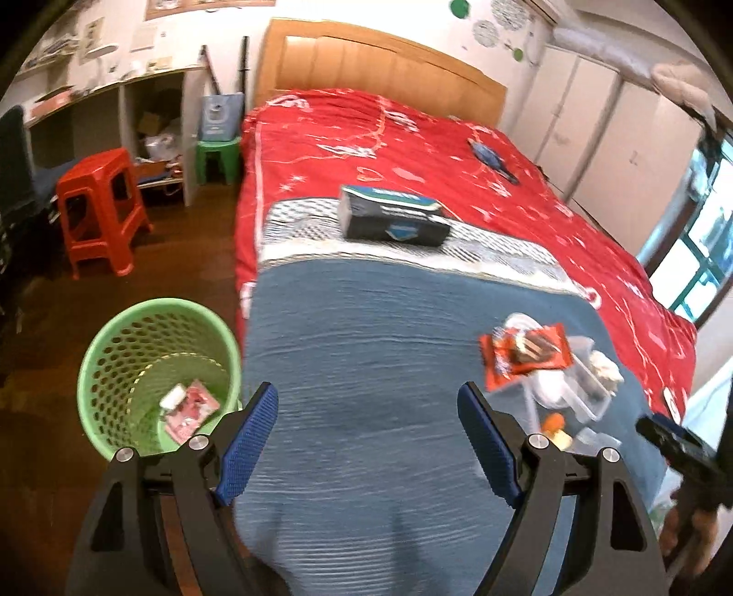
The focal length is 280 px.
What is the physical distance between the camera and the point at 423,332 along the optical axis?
0.993 feet

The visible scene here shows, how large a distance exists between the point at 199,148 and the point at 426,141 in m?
1.248

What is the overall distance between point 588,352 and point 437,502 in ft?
0.969

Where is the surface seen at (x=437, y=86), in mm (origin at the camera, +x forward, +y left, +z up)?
(1415, -486, 1529)

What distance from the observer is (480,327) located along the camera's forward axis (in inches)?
13.24

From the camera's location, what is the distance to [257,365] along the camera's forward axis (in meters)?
0.270

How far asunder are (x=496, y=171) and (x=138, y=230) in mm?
1783

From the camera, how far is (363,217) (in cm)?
38.8

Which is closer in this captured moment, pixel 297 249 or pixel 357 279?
pixel 357 279

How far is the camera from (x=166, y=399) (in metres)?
0.436

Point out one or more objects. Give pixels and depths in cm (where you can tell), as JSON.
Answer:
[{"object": "dark rectangular box", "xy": [390, 219], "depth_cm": 40.0}, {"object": "green perforated plastic basket", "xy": [105, 348]}, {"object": "wooden floor", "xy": [45, 322]}, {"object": "white block", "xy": [173, 396], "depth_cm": 44.2}, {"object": "red bedspread", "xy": [412, 137]}]

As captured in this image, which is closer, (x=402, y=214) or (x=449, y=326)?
(x=449, y=326)

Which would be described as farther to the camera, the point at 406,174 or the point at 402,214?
the point at 406,174

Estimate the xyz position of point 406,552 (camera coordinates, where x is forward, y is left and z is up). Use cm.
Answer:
(14.5, -2.9, -17.0)

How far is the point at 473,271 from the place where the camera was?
430 millimetres

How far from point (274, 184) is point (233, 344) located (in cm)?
35.4

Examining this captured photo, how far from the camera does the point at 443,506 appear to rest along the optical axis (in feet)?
0.577

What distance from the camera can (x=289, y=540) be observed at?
15.2 centimetres
